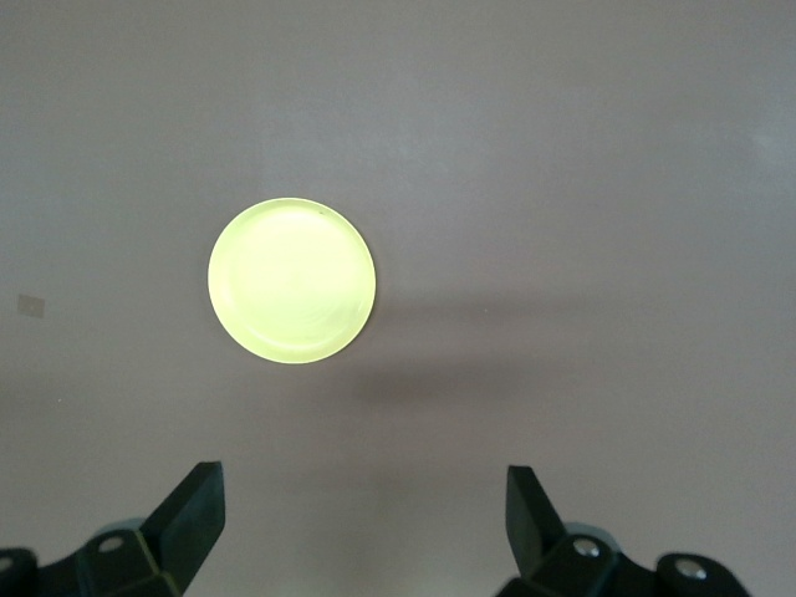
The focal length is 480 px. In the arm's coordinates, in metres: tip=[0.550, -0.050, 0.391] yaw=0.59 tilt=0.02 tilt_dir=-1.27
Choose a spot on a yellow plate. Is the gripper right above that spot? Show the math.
Yellow plate: at (291, 273)
Spot straight below the gripper: (390, 305)
Error right in the image ~ -0.111 m
Error up in the image ~ 0.039 m
Image right, in the arm's axes = (cos(yaw), sin(yaw)) = (cos(0.59), sin(0.59)) = (0.831, 0.556)
Image up, in the arm's axes = (-sin(yaw), cos(yaw)) = (-0.556, 0.831)
Move = error right * image right + error up * image up = -0.111 * (0.831, 0.556) + 0.039 * (-0.556, 0.831) = (-0.114, -0.029) m
Target = tip + move = (0.550, -0.050) + (-0.114, -0.029) = (0.436, -0.079) m
Length of the move = sqrt((-0.114)**2 + (-0.029)**2) = 0.118 m
Lined up (within 0.02 m)? 0.118 >= 0.02, so no
